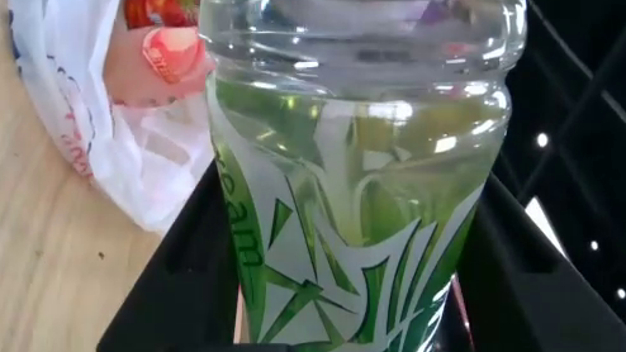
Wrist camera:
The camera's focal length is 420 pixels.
[INFO] nearer item, the surface at x=183, y=79 vs the bag located at x=76, y=128: The bag located at x=76, y=128.
[INFO] the surface at x=43, y=6 vs the surface at x=418, y=252 closest: The surface at x=418, y=252.
[INFO] closer one (the surface at x=436, y=112, the surface at x=174, y=24): The surface at x=436, y=112.
[INFO] the bottle located at x=354, y=217 distance from lens: 3.1 inches.
[INFO] the surface at x=393, y=9 distance from lens: 2.8 inches.
